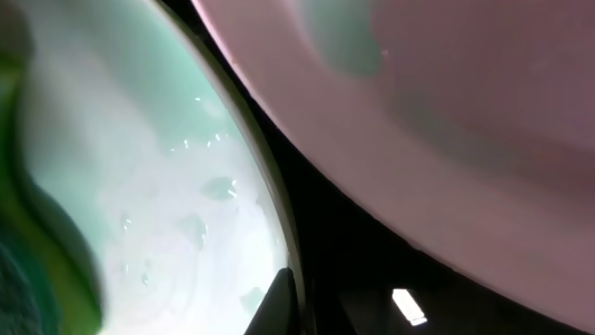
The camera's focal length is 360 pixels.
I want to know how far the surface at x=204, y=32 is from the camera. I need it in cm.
8.5 centimetres
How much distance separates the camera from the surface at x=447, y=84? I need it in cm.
6.9 centimetres
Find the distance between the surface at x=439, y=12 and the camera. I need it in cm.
6.6 centimetres
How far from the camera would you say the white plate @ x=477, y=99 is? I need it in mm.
68 millimetres
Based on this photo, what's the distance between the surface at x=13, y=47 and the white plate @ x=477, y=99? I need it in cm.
12.6 centimetres
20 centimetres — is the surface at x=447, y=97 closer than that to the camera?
yep
